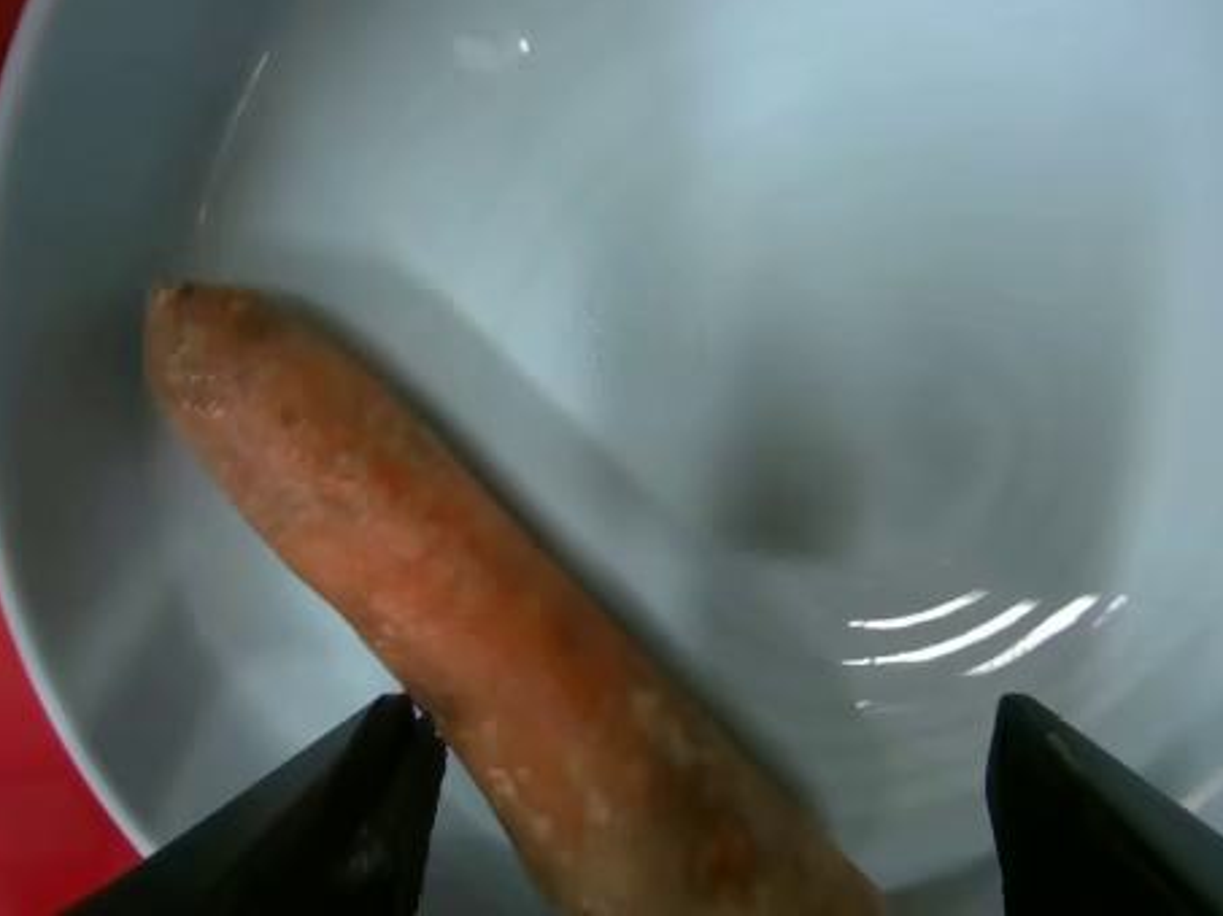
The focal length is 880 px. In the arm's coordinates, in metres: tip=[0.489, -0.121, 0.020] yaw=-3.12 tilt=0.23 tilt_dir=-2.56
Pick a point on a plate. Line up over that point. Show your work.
Plate: pixel (962, 290)
Going straight down, the gripper lands at: (701, 729)
Error right in the image ≈ 0.036 m
Error up in the image ≈ 0.044 m
Image right, in the arm's axes = (cos(yaw), sin(yaw)) = (cos(-3.12), sin(-3.12)) = (-1.000, -0.022)
Image up, in the arm's axes = (-sin(yaw), cos(yaw)) = (0.022, -1.000)
Move = error right * image right + error up * image up = 0.036 * (-1.000, -0.022) + 0.044 * (0.022, -1.000) = (-0.035, -0.045) m
Target = tip + move = (0.489, -0.121) + (-0.035, -0.045) = (0.454, -0.166) m
Length of the move = sqrt((-0.035)^2 + (-0.045)^2) = 0.057 m
Lined up before the move (within 0.02 m)? 0.057 >= 0.02, so no
